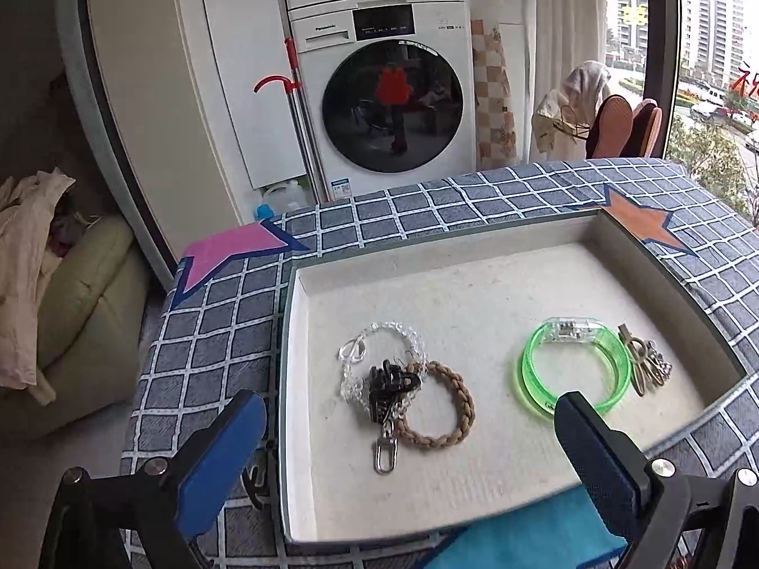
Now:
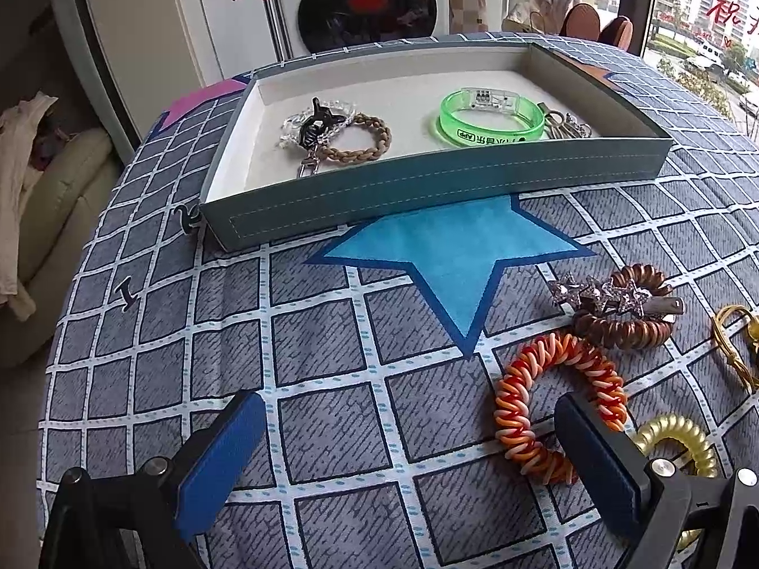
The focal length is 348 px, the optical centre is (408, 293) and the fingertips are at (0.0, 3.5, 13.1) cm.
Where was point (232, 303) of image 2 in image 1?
out of view
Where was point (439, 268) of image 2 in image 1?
out of view
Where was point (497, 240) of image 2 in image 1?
[579, 543]
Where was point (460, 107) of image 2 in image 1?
[541, 342]
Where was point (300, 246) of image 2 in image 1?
[393, 556]
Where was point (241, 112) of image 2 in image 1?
[288, 334]
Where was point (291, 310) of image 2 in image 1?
out of view
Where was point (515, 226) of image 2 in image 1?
[595, 526]
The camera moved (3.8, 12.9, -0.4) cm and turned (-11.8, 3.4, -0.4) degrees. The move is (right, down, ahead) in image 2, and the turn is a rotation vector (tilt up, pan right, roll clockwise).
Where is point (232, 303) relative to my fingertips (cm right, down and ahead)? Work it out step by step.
Match in image 1: out of view, so can't triangulate
Estimated depth ≈ 15.2 cm
Right of the camera ≈ -8.5 cm
Down from the camera ≈ 0.5 cm
Offset = (right, down, depth) - fingertips = (-8.5, 0.5, 15.2) - (0.0, 3.5, 13.1) = (-8.5, -3.0, 2.1) cm
Between the fingers? no
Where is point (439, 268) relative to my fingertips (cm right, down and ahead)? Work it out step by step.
Match in image 1: out of view, so can't triangulate
Estimated depth ≈ 15.8 cm
Right of the camera = (x - centre x) * depth / focal length = (439 - 408) * 15.8 / 348 = 1.4 cm
Down from the camera = (y - centre y) * depth / focal length = (268 - 293) * 15.8 / 348 = -1.1 cm
Offset = (right, down, depth) - fingertips = (1.4, -1.1, 15.8) - (0.0, 3.5, 13.1) = (1.4, -4.6, 2.7) cm
Between the fingers? no
